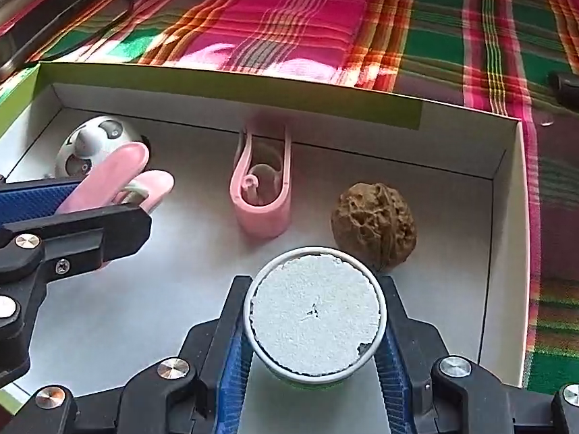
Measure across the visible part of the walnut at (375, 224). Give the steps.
Actual span ≈ 3.0 cm
Opposite edges: (338, 198), (413, 250)
Span in the image = √((413 − 338)² + (250 − 198)²) = 91 px
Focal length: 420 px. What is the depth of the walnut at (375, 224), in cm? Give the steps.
Distance from the camera = focal length × actual span ÷ span in the image = 420 × 3.0 ÷ 91 = 13.8 cm
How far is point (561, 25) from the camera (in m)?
0.258
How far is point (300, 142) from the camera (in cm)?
17.9
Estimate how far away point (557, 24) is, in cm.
26.0
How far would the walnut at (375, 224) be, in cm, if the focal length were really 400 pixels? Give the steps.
Distance from the camera = focal length × actual span ÷ span in the image = 400 × 3.0 ÷ 91 = 13.2 cm
